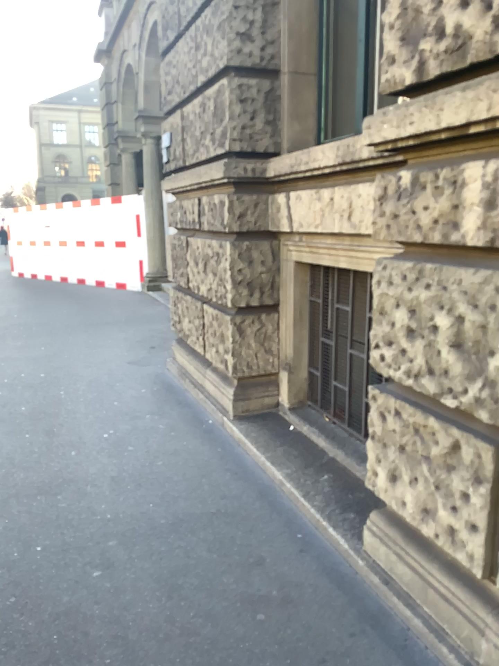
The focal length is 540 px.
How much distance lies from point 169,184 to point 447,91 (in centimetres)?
336

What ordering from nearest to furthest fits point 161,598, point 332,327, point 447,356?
point 447,356
point 161,598
point 332,327

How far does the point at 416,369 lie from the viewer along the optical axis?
190 centimetres

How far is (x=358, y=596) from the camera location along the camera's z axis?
6.99 ft

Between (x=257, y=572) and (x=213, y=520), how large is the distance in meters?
0.47

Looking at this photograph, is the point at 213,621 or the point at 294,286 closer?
the point at 213,621

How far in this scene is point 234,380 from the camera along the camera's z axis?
390cm

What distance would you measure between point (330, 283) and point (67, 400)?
2.48 m

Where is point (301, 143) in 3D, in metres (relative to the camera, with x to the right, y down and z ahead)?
(0.35, -1.21, 3.62)

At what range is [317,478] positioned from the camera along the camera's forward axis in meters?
2.92

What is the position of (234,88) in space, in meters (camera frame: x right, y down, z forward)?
(-0.10, -1.55, 3.56)

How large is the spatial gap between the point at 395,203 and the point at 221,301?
2.13 m

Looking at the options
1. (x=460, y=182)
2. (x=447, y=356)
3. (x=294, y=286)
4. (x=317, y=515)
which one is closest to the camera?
(x=460, y=182)

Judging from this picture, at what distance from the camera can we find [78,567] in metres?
2.40

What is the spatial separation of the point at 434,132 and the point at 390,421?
3.43 ft

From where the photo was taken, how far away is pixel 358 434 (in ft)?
10.8

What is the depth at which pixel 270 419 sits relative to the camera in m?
3.80

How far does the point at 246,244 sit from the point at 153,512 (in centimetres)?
184

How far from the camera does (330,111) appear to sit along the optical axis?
12.6ft

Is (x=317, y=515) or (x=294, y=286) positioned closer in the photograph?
(x=317, y=515)

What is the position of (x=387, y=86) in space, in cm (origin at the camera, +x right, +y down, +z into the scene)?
(49, -84, 191)

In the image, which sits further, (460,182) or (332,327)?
(332,327)

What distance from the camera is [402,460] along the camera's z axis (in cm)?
204
